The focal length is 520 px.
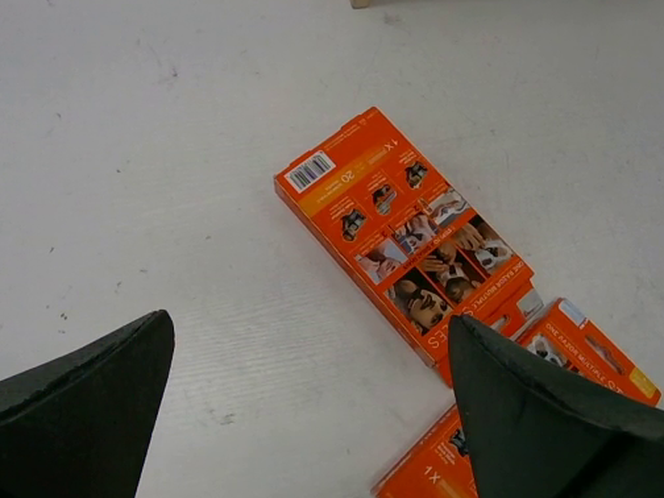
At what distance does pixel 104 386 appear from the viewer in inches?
4.01

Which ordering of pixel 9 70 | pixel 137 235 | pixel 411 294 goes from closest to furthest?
pixel 411 294 → pixel 137 235 → pixel 9 70

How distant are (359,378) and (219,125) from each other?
222 millimetres

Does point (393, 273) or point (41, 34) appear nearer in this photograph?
point (393, 273)

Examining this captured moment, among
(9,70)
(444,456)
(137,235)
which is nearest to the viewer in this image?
(444,456)

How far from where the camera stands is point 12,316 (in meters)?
0.352

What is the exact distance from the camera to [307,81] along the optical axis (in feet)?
1.413

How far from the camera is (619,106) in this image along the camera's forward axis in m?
0.448

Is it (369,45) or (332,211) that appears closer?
(332,211)

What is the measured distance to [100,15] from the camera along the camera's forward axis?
436mm

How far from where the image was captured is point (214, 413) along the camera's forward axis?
34.2 cm

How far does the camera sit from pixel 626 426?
71mm

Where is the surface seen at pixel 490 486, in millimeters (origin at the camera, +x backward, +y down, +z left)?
(-111, 52, -35)

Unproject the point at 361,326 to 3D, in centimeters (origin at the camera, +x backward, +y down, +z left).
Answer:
(-36.9, 5.5, -2.1)

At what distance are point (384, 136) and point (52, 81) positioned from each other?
0.268 m

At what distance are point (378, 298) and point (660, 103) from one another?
0.317 metres

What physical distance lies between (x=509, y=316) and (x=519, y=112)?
0.180 m

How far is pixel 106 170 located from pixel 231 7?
18.0cm

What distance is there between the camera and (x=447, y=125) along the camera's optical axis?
427 mm

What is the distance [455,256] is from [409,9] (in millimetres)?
238

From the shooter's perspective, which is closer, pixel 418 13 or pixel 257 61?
pixel 257 61

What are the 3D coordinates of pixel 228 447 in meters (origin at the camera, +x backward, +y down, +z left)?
(-0.336, 0.130, 0.068)

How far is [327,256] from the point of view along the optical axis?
38.3cm
